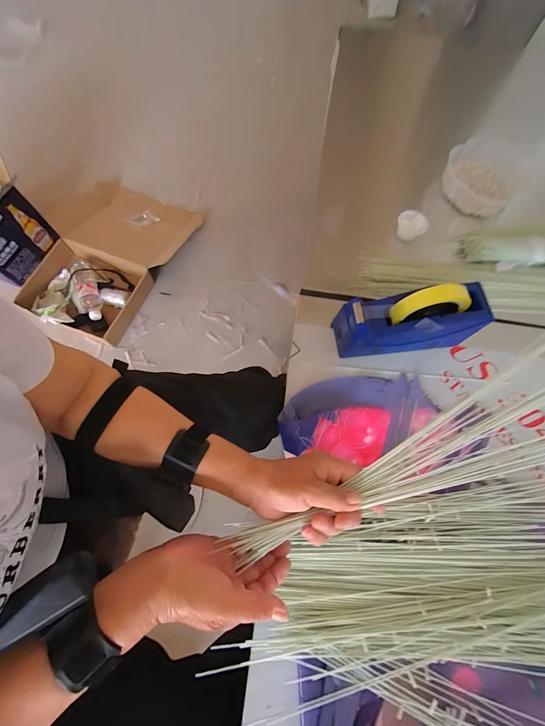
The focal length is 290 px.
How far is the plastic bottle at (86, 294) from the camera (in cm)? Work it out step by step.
Opposite edges: (79, 261), (91, 320)
Physical span ≈ 19.9 cm
Apparent span = √((91 - 79)² + (320 - 261)²) = 60 px
Depth = focal length · physical span / apparent span = 290 · 19.9 / 60 = 96.2 cm
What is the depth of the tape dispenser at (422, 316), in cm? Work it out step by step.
Opposite edges: (334, 333), (490, 308)
Physical span ≈ 23.6 cm
Apparent span = √((490 - 334)² + (333 - 308)²) = 158 px
Depth = focal length · physical span / apparent span = 290 · 23.6 / 158 = 43.3 cm
